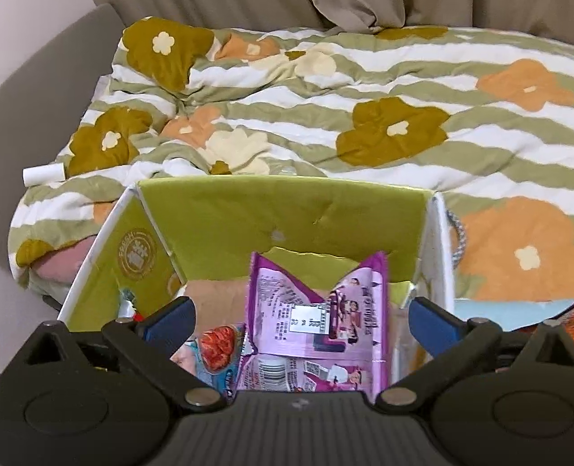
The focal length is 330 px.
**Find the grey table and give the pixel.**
Not in the image

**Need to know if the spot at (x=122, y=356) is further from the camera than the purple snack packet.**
No

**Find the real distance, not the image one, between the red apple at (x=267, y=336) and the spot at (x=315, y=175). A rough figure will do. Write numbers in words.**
Not in the image

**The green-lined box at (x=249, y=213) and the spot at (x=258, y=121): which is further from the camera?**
The spot at (x=258, y=121)

